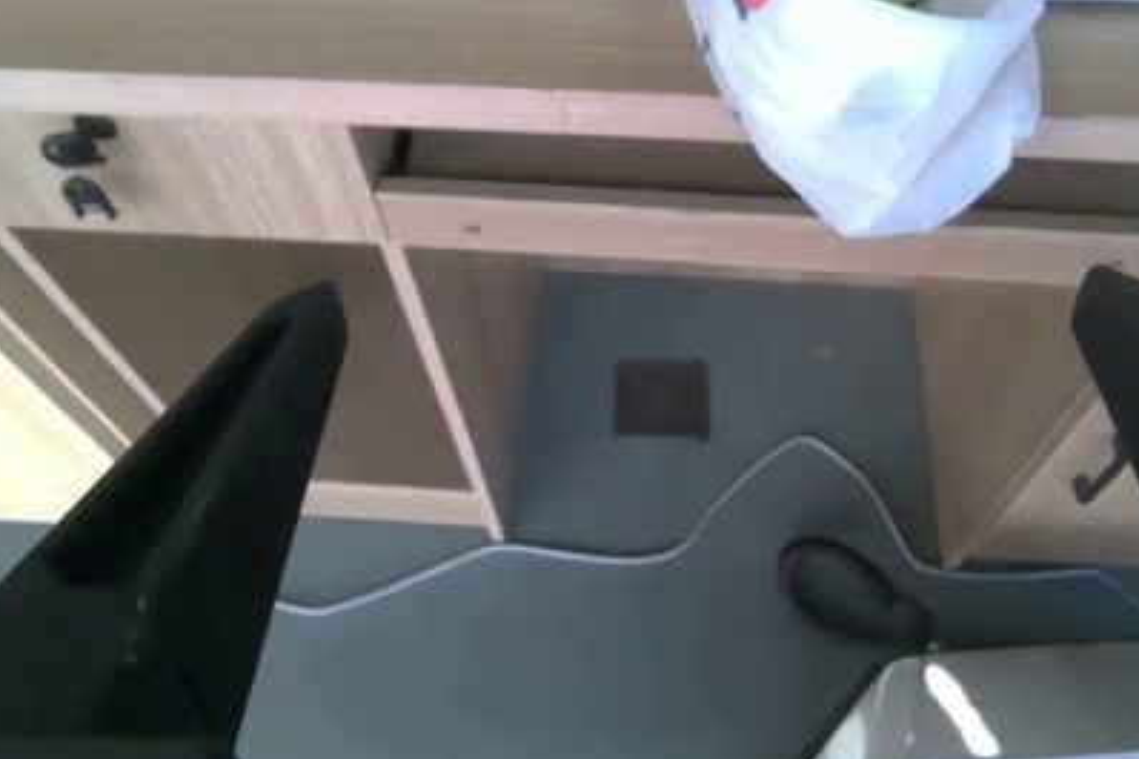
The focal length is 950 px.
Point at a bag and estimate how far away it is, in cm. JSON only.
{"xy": [882, 95], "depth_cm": 35.7}
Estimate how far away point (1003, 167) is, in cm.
41.2
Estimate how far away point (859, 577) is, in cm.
103.7
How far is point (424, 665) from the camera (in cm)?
99.8
